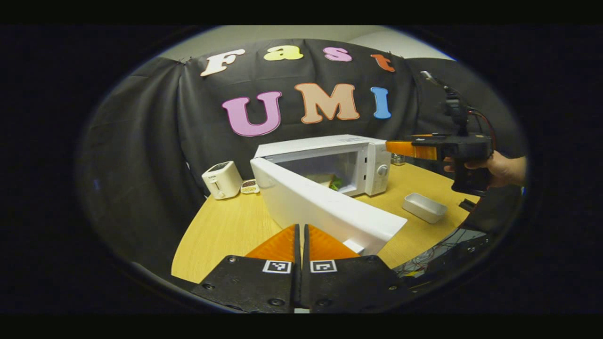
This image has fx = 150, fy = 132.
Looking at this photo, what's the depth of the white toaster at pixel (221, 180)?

0.59 m

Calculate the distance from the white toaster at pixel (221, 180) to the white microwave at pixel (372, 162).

0.59 m

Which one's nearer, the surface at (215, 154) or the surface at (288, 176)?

The surface at (288, 176)

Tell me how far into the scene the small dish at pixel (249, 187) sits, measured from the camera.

0.72 m

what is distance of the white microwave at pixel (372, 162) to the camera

0.42 m

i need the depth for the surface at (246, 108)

0.65 m

